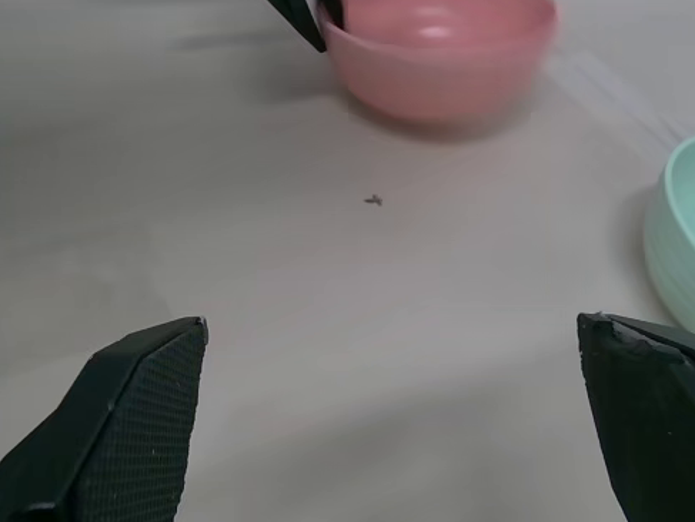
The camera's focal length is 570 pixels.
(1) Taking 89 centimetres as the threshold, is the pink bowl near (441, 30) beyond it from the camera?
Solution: no
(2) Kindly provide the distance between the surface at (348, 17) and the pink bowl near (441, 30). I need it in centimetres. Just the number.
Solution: 6.4
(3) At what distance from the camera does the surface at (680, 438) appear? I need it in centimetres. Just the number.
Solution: 6.9
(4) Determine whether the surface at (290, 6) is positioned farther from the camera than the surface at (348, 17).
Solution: no
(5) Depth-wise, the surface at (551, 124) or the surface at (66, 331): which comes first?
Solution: surface at (66, 331)
